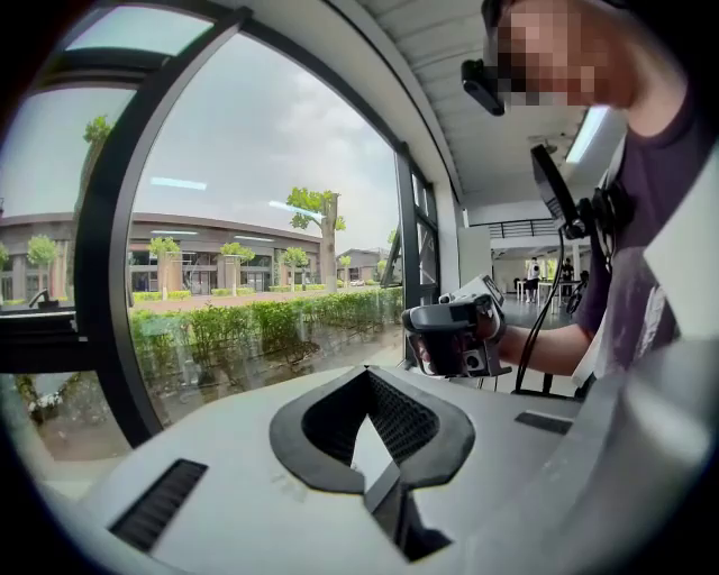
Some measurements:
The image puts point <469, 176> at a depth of 2.0 meters.
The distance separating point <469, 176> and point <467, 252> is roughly 1.3 meters.
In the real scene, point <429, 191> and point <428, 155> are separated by 0.6 meters, point to point.
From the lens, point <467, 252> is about 1.8 meters away.
